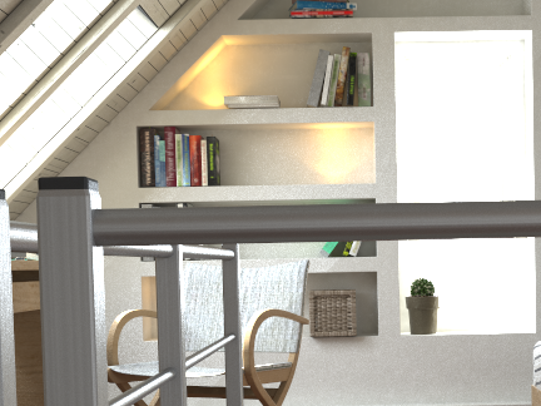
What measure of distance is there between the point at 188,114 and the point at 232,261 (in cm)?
269

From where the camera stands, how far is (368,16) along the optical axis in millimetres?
5092

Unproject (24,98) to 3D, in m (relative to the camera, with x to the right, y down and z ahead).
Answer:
(-0.82, -0.34, 3.87)

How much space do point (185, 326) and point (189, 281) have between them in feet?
0.55

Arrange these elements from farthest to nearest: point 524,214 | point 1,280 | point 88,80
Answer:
point 88,80 → point 1,280 → point 524,214

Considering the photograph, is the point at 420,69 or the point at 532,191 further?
the point at 420,69

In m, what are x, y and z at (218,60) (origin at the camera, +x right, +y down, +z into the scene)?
(-0.23, -0.63, 5.13)

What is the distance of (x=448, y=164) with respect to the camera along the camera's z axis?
519 cm

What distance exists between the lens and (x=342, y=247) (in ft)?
16.5

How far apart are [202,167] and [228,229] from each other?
14.0 feet

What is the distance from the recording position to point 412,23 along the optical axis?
16.0ft

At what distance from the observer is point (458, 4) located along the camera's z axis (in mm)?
5065

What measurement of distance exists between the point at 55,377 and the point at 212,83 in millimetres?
4494

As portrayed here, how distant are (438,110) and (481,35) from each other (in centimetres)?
43

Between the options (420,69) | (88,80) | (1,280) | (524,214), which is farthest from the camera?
(420,69)

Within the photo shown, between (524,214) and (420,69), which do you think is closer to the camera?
(524,214)

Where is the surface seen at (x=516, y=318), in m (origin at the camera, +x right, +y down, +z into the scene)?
(1.13, 0.53, 4.97)

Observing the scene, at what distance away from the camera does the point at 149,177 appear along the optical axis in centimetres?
494

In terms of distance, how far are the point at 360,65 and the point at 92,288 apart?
4299 millimetres

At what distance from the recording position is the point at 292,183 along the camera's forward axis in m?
5.08

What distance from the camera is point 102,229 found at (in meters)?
0.69

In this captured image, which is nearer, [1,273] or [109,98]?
[1,273]

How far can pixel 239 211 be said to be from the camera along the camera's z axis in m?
0.69
